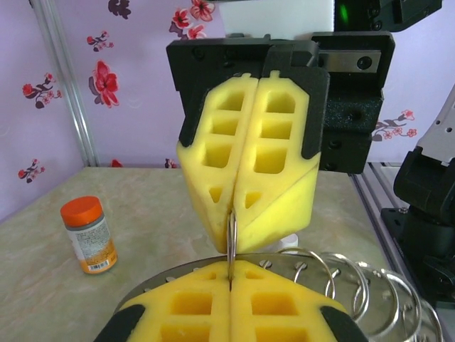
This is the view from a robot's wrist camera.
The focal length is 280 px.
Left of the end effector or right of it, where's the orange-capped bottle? Left
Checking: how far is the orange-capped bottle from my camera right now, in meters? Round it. About 0.37m
